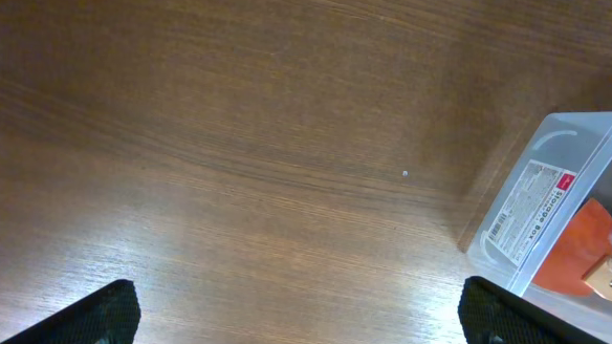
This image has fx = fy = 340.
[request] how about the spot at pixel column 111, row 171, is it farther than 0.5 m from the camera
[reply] No
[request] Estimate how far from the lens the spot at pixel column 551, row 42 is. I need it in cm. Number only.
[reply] 30.2
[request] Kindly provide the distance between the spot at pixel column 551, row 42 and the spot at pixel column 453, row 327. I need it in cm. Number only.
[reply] 29.8
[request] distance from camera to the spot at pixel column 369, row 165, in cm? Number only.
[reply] 32.9
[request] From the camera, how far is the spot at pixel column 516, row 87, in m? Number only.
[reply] 0.311
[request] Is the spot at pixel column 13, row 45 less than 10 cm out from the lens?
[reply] No
